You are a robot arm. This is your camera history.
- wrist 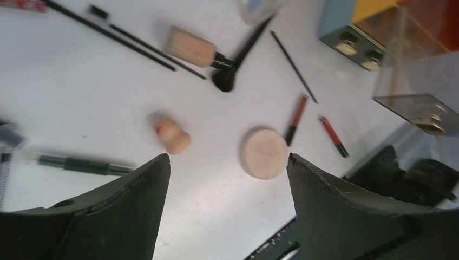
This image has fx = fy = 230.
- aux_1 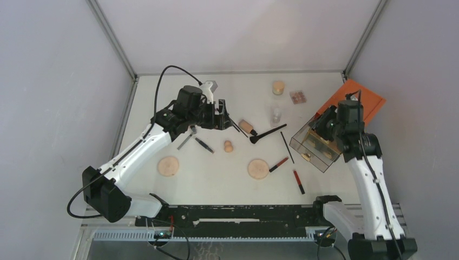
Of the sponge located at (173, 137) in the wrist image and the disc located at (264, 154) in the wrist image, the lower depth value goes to the sponge.
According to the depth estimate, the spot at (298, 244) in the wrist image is 44.9 cm from the camera.
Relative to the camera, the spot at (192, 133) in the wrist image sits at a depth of 35.8 cm.
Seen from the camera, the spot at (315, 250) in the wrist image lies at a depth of 10.0 cm.
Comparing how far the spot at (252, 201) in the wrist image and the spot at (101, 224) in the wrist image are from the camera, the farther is the spot at (252, 201) in the wrist image.
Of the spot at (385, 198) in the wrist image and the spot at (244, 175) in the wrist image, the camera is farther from the spot at (244, 175) in the wrist image.
